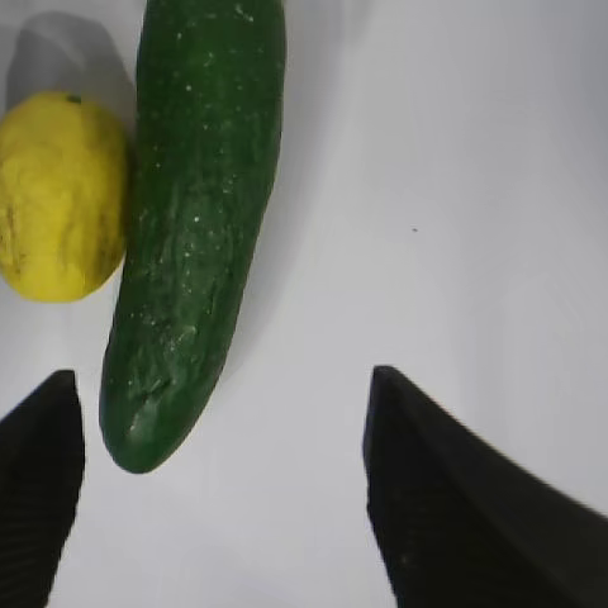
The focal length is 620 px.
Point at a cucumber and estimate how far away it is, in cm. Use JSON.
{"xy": [210, 69], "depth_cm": 16.3}
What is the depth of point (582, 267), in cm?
19.5
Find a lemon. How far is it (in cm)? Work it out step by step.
Pixel: (55, 165)
Endpoints: (55, 91), (55, 302)
Apparent span = 302 − 91 = 211 px
True span ≈ 6.4 cm
Distance from the camera = focal length × true span ÷ apparent span = 620 × 6.4 ÷ 211 = 18.8 cm
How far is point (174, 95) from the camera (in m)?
0.166
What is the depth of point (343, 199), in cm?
20.5
